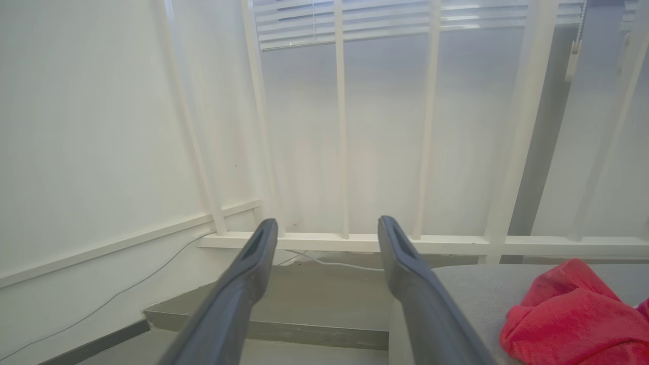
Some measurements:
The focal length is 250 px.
### Can you tell me whether the surface at <322, 72> or the surface at <506, 296> is closer to the camera?
the surface at <506, 296>

### Estimate, in the real 3D scene, the distance from the surface at <141, 159> to the surface at <95, 327>.
50.1 cm

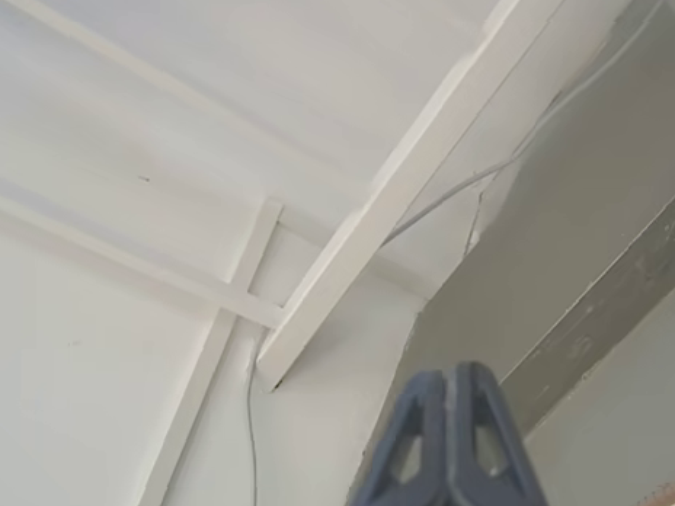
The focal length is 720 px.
### Can you tell me whether the surface at <80, 306> or the surface at <575, 343> is closer to the camera?
the surface at <575, 343>

### Estimate, in the real 3D scene, the distance from the surface at <245, 122> to the surface at <575, 343>.
46.8 cm

